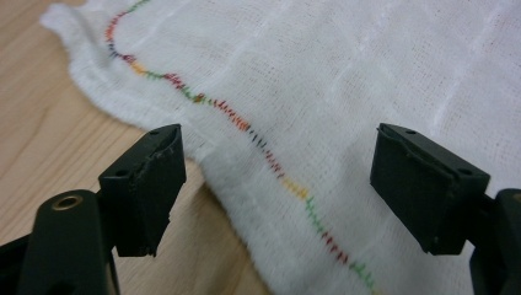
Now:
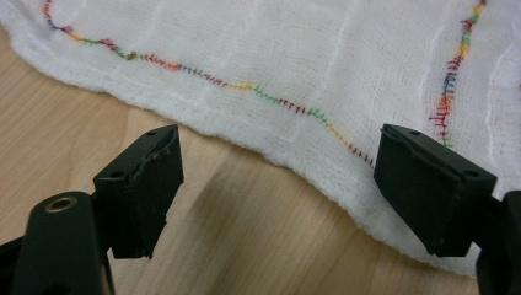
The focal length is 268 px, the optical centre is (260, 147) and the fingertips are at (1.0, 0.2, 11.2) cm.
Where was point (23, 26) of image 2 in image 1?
[85, 50]
